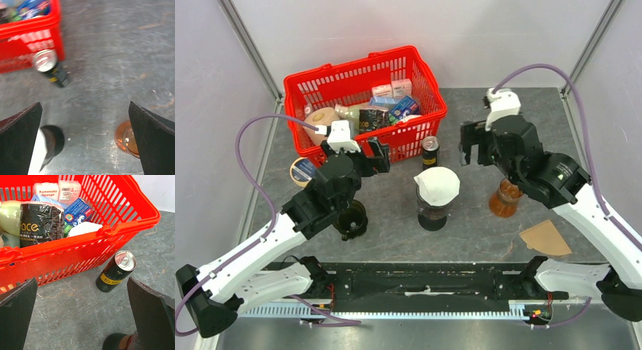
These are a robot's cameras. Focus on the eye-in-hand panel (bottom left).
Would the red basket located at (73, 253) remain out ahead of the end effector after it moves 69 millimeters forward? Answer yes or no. Yes.
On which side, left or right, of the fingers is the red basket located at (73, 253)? Left.
